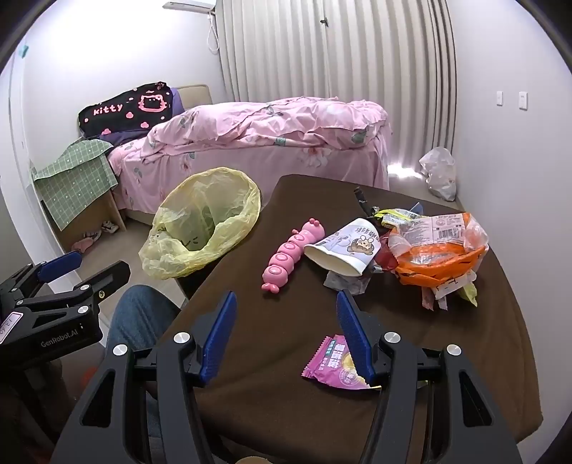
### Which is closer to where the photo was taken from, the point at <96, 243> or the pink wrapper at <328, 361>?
Looks like the pink wrapper at <328, 361>.

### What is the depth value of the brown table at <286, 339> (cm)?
Depth: 22.2 cm.

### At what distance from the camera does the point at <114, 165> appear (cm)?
That's 117.6 cm.

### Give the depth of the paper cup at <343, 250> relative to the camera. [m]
It's roughly 0.276 m from the lens.

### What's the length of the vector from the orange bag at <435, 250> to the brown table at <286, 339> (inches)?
The distance is about 8.8 in.

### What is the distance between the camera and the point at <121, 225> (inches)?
It's roughly 57.8 in from the lens.

